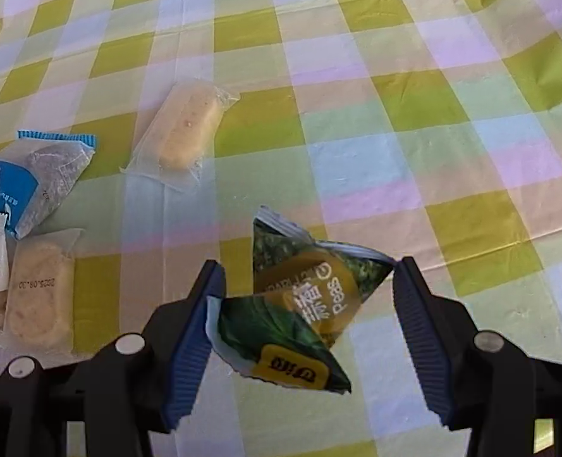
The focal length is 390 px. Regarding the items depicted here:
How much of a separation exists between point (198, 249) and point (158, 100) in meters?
0.127

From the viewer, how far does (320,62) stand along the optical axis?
0.885ft

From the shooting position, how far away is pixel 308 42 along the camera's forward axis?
0.927 feet

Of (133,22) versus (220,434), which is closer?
(220,434)

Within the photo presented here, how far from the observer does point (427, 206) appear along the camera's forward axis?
206mm

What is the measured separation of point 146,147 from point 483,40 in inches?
10.66

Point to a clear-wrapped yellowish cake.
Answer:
[185, 126]

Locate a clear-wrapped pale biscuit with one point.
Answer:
[40,294]

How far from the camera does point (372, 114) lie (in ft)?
0.792

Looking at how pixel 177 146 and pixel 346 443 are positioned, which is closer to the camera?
pixel 346 443

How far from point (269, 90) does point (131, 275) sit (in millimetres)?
155

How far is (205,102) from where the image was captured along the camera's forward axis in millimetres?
230

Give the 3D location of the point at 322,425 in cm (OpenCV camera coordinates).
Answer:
(1.6, 8.8, 15.7)

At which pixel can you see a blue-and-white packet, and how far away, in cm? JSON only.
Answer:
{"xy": [24, 187], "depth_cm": 18.4}

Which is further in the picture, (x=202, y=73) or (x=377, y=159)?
(x=202, y=73)

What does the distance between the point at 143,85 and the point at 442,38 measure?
0.795 ft

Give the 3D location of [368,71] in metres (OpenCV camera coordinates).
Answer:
(0.063, -0.113, 0.261)

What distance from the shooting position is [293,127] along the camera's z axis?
0.790 ft

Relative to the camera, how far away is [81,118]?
26.2 centimetres

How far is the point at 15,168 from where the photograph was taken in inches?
7.27
